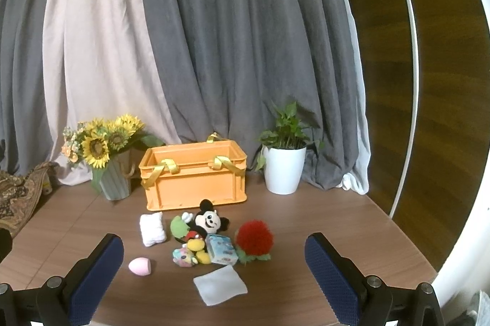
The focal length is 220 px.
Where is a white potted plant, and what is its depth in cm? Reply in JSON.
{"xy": [284, 160], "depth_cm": 60.9}
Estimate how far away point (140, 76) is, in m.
0.663
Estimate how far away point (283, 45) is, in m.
0.580
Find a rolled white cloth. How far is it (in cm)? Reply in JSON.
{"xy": [152, 229], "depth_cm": 46.3}
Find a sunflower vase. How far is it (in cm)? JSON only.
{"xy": [110, 156], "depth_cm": 59.5}
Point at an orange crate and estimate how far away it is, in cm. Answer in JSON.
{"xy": [194, 176], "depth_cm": 58.4}
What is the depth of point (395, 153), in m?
0.457
